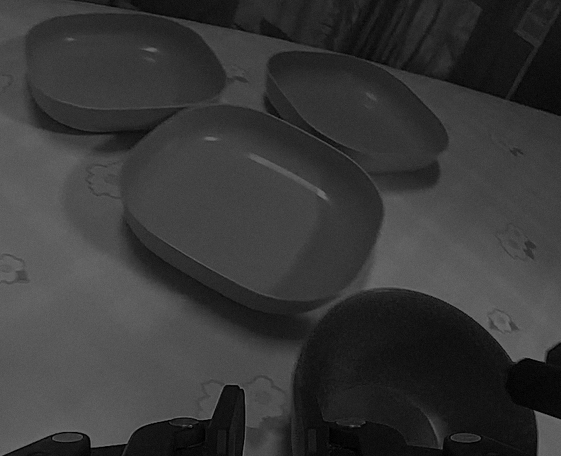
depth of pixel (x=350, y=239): 0.297 m
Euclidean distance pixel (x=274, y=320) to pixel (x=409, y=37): 0.442 m
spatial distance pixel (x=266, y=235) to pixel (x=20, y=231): 0.130 m
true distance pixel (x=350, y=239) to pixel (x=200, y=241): 0.084 m
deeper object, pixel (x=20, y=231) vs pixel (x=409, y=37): pixel (x=409, y=37)
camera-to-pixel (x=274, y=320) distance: 0.256 m
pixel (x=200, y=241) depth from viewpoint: 0.271 m
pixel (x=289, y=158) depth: 0.329 m
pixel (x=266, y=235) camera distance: 0.289 m
